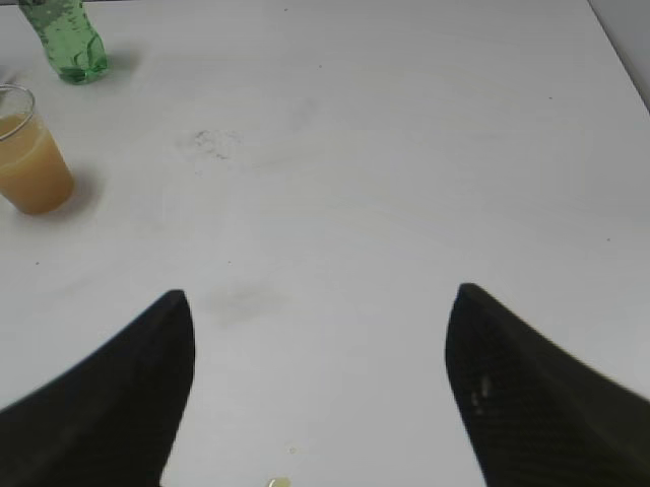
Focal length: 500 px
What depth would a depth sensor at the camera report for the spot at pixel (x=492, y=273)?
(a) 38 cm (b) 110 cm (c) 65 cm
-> (a)
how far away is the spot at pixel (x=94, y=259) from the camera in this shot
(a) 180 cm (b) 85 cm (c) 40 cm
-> (c)
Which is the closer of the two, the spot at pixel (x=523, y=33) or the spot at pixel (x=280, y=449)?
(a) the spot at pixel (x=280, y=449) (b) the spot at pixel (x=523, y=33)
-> (a)
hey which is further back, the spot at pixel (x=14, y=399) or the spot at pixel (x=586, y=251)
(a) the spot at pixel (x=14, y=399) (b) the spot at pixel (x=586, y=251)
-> (b)
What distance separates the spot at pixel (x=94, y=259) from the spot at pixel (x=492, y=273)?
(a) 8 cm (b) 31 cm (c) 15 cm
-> (b)
